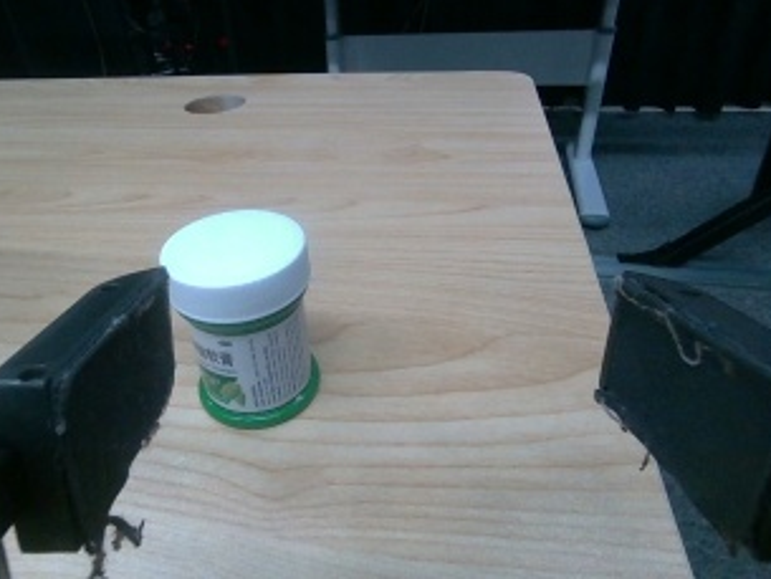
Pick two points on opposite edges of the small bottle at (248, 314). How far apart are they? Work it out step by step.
Real span ≈ 6.5 cm
Edges: (223, 212), (276, 423)
Span in the image = √((276 - 223)² + (423 - 212)²) = 218 px
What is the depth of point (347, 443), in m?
0.161
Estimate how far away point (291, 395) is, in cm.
16.8
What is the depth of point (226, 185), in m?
0.315
